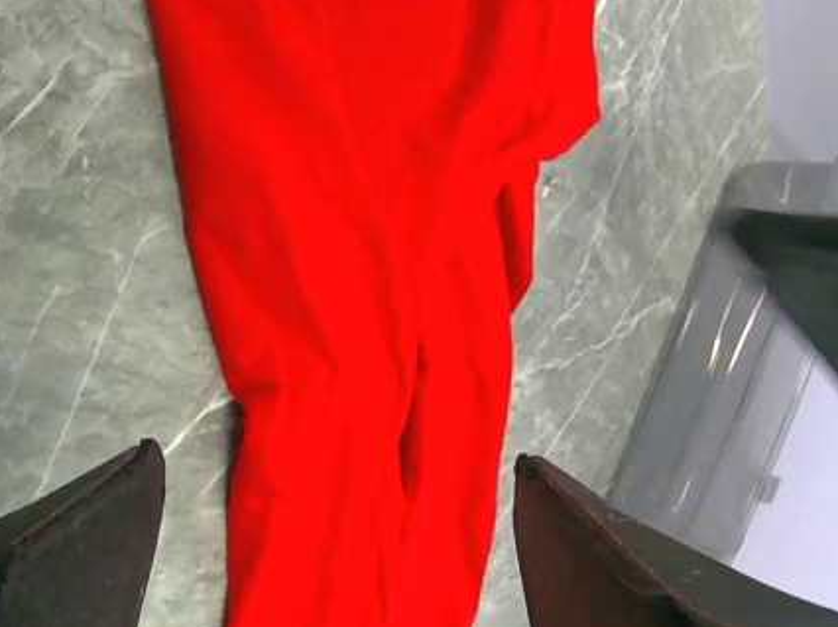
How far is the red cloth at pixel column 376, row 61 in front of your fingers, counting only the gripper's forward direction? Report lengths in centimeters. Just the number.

19.2

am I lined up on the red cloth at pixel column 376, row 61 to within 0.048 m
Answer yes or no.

yes

